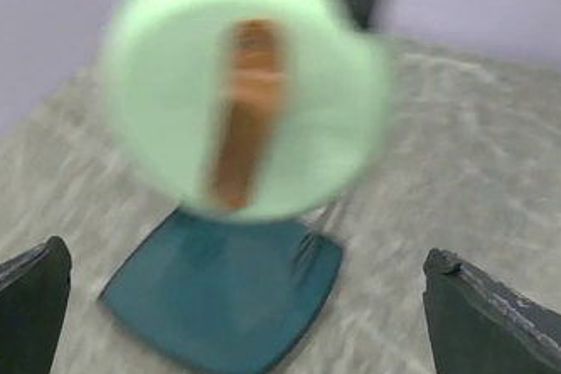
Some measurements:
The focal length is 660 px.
I need the distance from the fingertips to the brown strap. Measure in millimeters. Number only.
=> 87
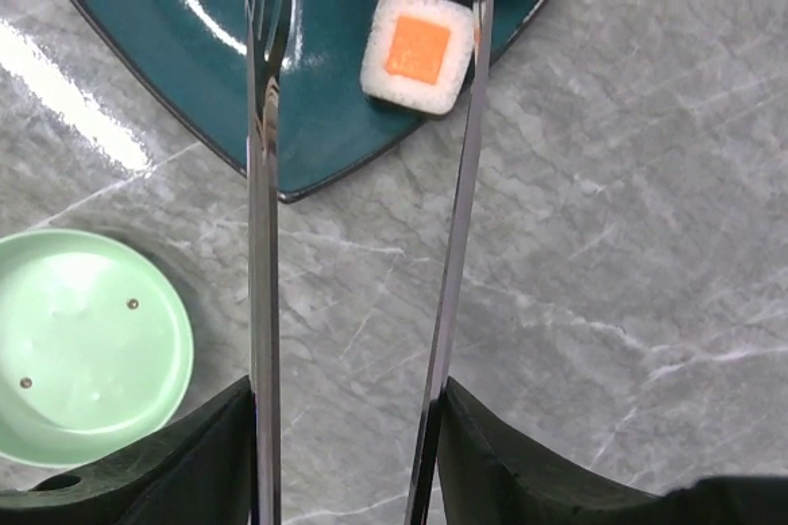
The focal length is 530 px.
I need the distance from the fingertips to the orange-topped sushi. Measure in millimeters. Number only.
=> 139
